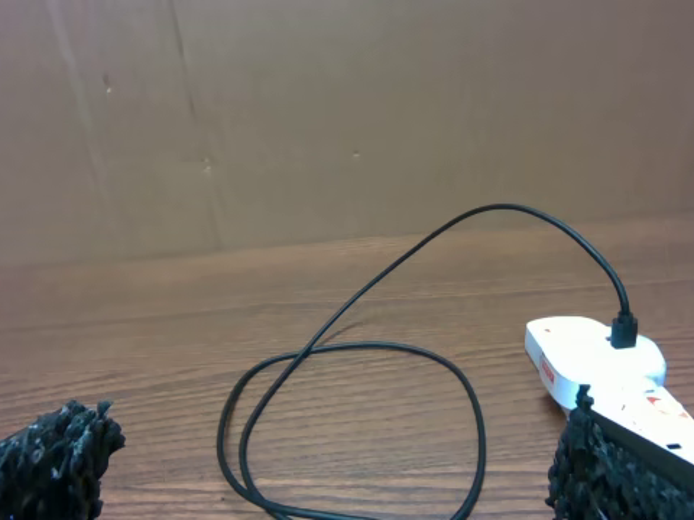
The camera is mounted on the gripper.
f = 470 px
Would lining up on the black connector located at (x=623, y=331) mean heading right?
Answer:
Yep
Estimate how much forward motion is left before the fingertips draw even with the black connector located at (x=623, y=331). No need to be exact.
Answer:
174 millimetres
